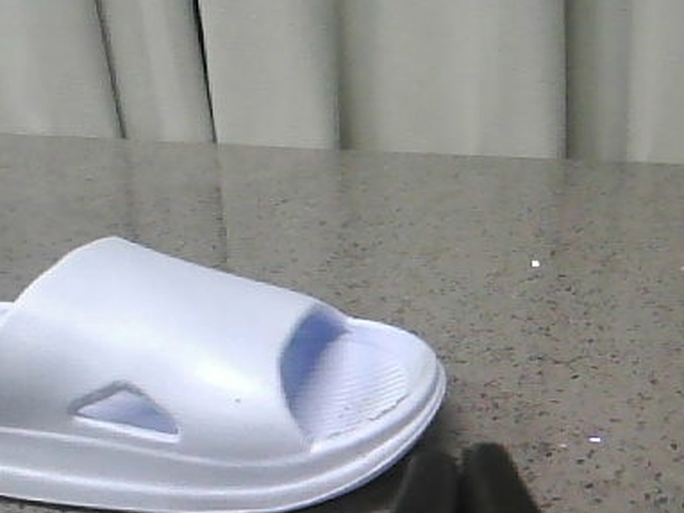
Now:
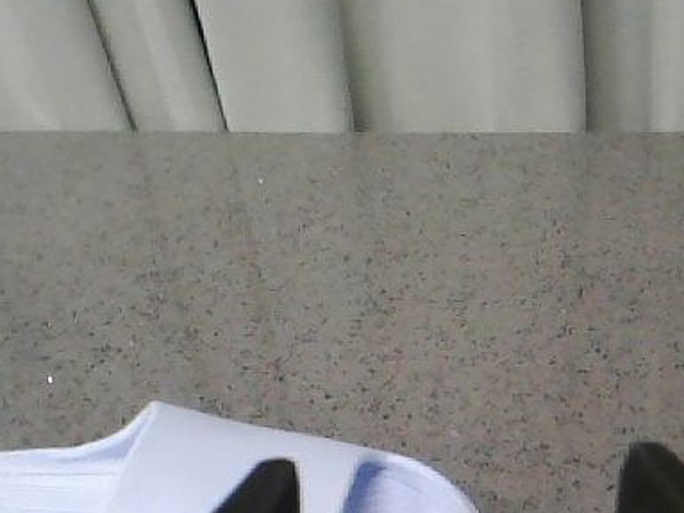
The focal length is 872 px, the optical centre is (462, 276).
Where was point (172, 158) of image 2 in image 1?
[158, 158]
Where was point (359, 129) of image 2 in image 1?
[345, 148]
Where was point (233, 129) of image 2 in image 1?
[221, 141]
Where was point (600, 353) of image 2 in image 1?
[571, 291]
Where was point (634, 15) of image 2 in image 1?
[614, 49]
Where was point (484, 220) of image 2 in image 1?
[461, 207]
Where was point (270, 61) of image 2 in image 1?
[266, 77]
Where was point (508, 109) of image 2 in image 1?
[490, 135]
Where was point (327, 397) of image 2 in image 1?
hidden
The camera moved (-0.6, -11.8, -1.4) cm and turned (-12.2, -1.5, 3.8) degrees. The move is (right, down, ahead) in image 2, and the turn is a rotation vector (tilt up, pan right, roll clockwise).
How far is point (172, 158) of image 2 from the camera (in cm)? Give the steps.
Same point in image 1: (158, 158)
Lens distortion: small
Without the rotation = (158, 158) rotated by (12.2, 1.5, -3.8) degrees = (155, -16)
Shift in y = -16 - 158 = -174 px
Pixels from centre = -16 - 276 = -292 px
Depth = (focal length * move down - pixels from centre * move ahead) / shift = (872 * (-11.8) - (-292) * (-1.4)) / (-174) = (-10289.6 - 408.8) / (-174) = -10698.4 / (-174) = 61.5 cm
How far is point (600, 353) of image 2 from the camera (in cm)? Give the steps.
Same point in image 1: (571, 291)
Lens distortion: small
Without the rotation = (571, 291) rotated by (12.2, 1.5, -3.8) degrees = (591, 95)
Shift in y = 95 - 353 = -258 px
Pixels from centre = 95 - 276 = -181 px
Depth = (focal length * move down - pixels from centre * move ahead) / shift = (872 * (-11.8) - (-181) * (-1.4)) / (-258) = (-10289.6 - 253.4) / (-258) = -10543 / (-258) = 40.9 cm
